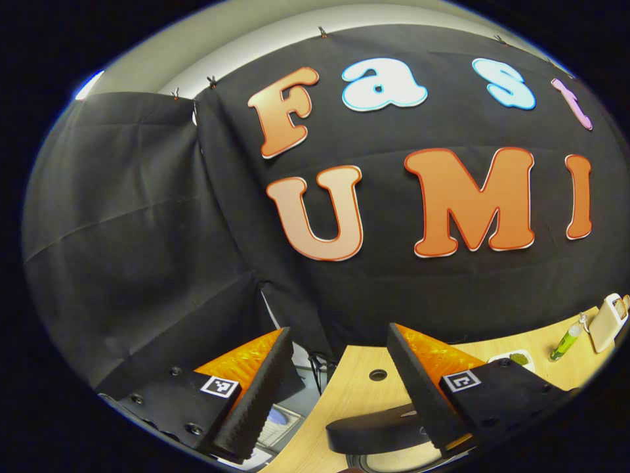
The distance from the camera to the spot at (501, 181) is 13 inches.
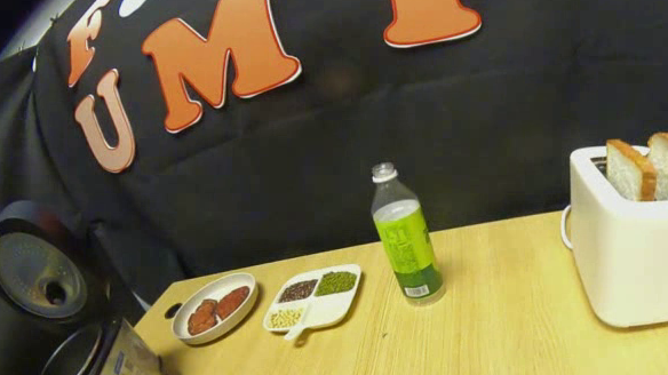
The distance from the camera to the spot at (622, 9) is 16 inches.
